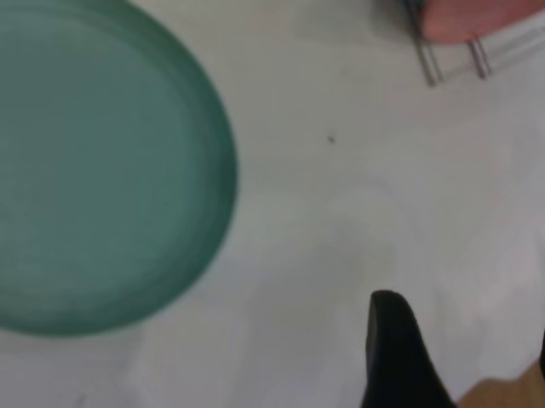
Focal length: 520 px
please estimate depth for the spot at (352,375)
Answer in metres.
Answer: About 0.387 m from the camera.
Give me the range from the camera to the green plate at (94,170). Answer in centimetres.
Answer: Roughly 30.4 cm.
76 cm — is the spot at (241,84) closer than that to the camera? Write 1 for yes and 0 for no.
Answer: 1
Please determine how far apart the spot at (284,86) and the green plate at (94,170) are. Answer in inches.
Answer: It's about 6.3 in.
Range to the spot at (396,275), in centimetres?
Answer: I'd estimate 42.7 cm.
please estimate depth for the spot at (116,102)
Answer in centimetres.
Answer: Around 31.9 cm.
